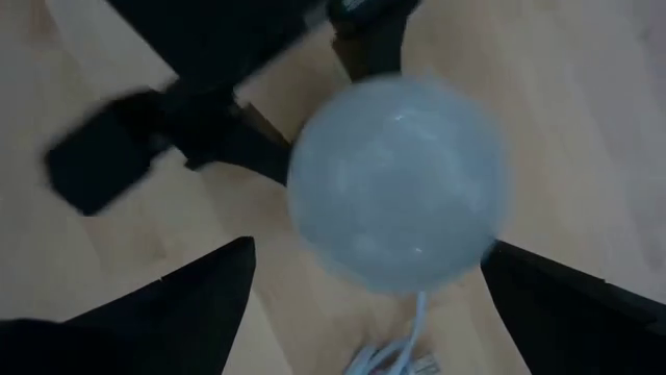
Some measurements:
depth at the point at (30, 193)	0.221 m
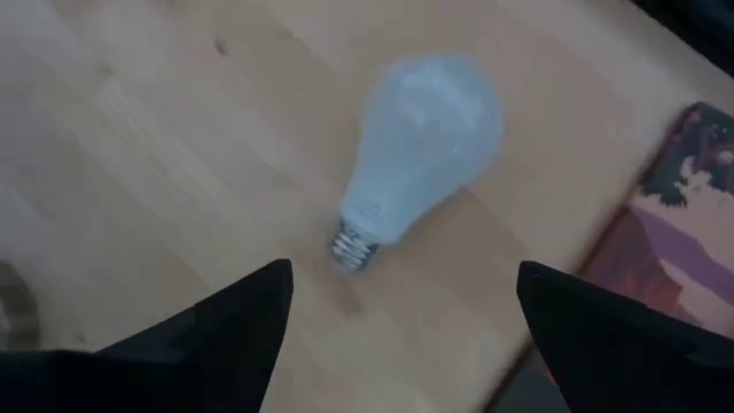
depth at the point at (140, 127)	0.211 m
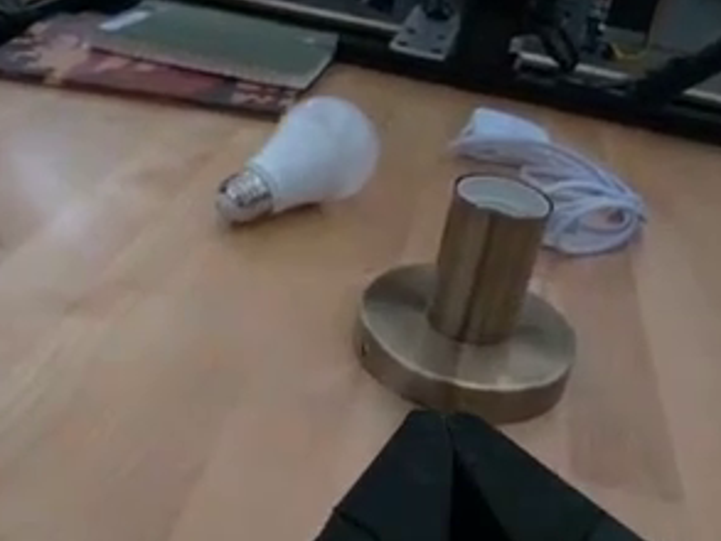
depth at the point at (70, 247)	0.389 m
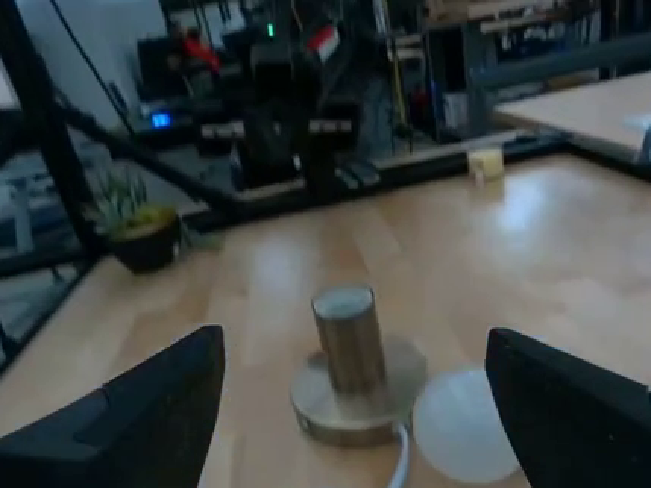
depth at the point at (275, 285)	0.524 m
